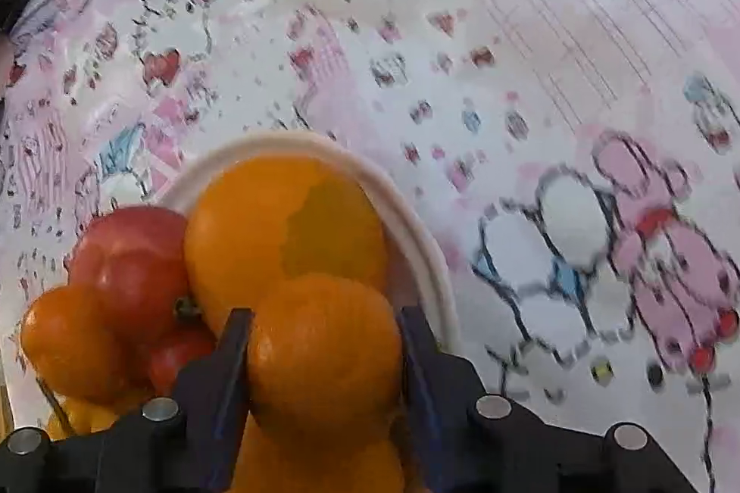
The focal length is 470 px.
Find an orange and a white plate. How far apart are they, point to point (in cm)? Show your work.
Orange: at (279, 217), depth ≈ 14.4 cm
White plate: at (418, 276), depth ≈ 15.9 cm
Offset across the image ≈ 5.1 cm
Depth offset = 15.9 − 14.4 = 1.5 cm
Total distance = √(offset across the image² + depth offset²) = √(5.1² + 1.5²) = 5.3 cm
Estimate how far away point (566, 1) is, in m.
0.149
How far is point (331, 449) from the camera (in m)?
0.112
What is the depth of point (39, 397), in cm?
32.4
